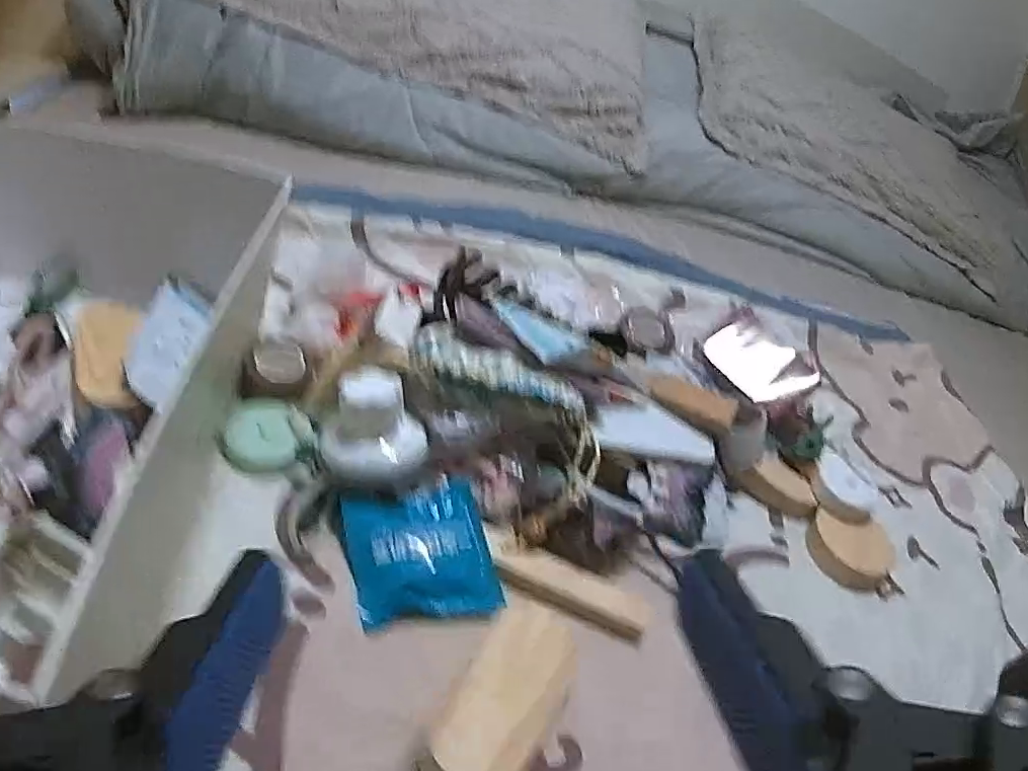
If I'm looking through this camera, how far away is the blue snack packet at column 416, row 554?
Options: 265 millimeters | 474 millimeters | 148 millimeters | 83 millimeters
265 millimeters
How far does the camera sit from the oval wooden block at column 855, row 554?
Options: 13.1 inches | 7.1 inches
13.1 inches
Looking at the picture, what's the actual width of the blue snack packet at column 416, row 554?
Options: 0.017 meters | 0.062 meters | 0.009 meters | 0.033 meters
0.062 meters
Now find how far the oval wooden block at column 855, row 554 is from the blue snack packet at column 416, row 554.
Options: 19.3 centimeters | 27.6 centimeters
27.6 centimeters
